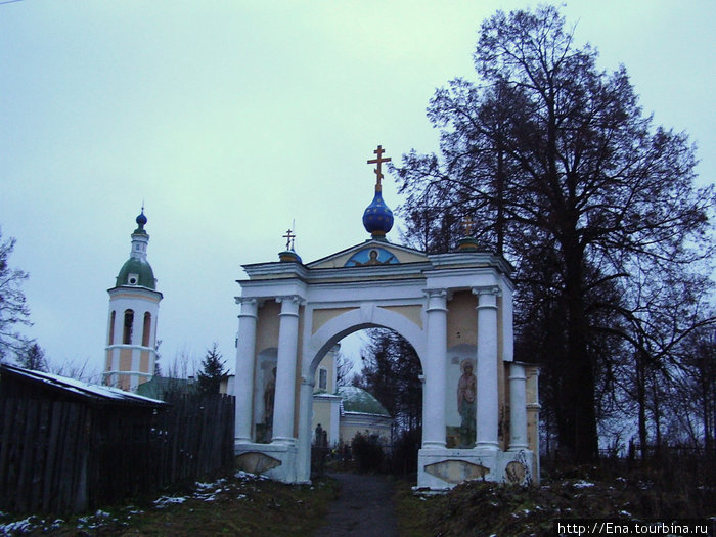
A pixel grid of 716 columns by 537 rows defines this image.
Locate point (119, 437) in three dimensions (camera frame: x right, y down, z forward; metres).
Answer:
(-3.88, 2.74, 12.38)

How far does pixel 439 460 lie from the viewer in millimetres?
16469

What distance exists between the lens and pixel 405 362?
91.2 feet

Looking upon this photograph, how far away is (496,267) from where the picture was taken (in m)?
17.1

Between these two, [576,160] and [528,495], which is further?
[576,160]

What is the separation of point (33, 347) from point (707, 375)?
80.1ft

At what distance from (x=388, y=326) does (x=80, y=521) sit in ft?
30.5

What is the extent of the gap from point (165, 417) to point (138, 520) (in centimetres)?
313

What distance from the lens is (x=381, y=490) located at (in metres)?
19.5

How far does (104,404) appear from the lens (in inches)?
461

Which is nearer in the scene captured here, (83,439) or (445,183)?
(83,439)

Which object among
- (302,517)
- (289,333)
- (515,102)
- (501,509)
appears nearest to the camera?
(501,509)

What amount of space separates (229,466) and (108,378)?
32335mm

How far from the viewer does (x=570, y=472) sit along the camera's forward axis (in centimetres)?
1745

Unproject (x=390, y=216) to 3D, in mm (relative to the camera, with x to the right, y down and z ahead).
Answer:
(845, -1369, 20016)

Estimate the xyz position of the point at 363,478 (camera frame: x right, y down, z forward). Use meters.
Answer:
(0.18, 6.81, 24.78)

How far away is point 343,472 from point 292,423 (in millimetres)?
11017

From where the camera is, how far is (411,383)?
29141 millimetres

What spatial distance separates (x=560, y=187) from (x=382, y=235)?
5.72 meters

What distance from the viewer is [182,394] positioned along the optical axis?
15.4 meters

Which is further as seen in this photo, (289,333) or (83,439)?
(289,333)

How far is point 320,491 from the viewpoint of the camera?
58.4ft

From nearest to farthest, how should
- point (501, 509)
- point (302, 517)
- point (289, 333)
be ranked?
1. point (501, 509)
2. point (302, 517)
3. point (289, 333)
